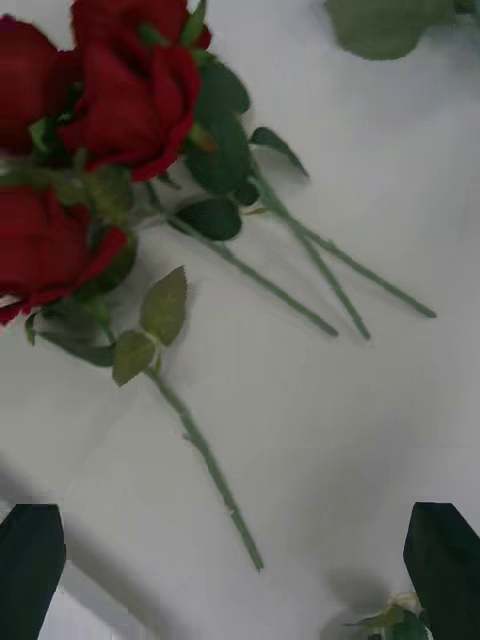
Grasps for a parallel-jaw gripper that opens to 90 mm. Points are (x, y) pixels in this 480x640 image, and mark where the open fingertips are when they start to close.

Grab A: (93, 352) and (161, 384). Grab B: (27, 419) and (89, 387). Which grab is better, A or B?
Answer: A

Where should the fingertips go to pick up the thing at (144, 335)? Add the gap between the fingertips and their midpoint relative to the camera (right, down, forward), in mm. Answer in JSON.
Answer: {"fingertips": [[87, 352], [180, 358]], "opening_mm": 59, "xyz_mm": [-66, 23, 253]}

